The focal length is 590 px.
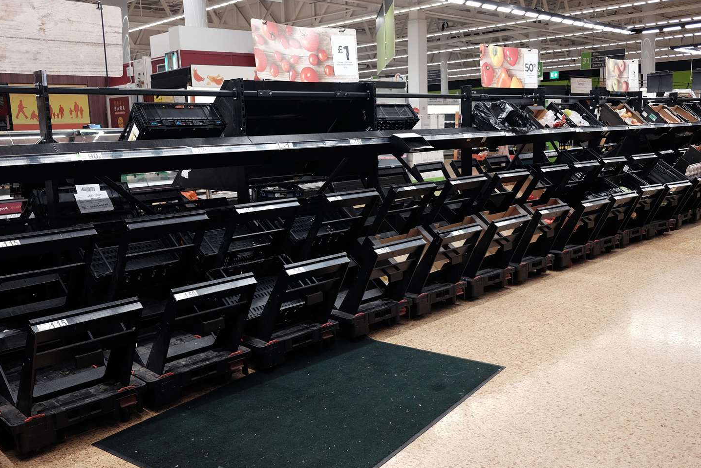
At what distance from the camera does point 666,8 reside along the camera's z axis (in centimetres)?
1763

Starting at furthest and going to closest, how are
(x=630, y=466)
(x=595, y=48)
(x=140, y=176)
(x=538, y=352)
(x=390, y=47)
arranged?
(x=595, y=48) → (x=390, y=47) → (x=140, y=176) → (x=538, y=352) → (x=630, y=466)

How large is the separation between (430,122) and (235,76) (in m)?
7.37

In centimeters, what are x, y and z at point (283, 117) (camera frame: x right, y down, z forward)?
(-48, -84, 423)

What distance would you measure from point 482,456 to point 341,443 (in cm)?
57

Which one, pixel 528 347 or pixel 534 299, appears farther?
pixel 534 299

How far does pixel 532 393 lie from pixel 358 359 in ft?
3.16

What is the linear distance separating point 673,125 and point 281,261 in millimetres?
5958

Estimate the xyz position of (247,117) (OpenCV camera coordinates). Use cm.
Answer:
(-70, -80, 403)

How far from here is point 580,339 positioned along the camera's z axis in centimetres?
353

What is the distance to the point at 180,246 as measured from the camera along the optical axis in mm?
3061

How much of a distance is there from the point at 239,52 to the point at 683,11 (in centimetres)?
1732

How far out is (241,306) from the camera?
9.52 feet

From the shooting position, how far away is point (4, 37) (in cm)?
259

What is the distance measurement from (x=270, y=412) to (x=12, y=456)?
1051 millimetres

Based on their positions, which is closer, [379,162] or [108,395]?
[108,395]

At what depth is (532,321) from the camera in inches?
153

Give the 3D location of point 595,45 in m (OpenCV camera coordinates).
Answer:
(10.37, -7.98, 24.96)

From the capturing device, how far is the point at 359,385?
298 centimetres

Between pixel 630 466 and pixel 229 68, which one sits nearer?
pixel 630 466

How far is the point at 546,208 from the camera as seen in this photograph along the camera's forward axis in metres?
4.82

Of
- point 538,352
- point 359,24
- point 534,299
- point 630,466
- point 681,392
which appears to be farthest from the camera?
point 359,24

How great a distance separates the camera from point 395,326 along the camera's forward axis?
387 cm
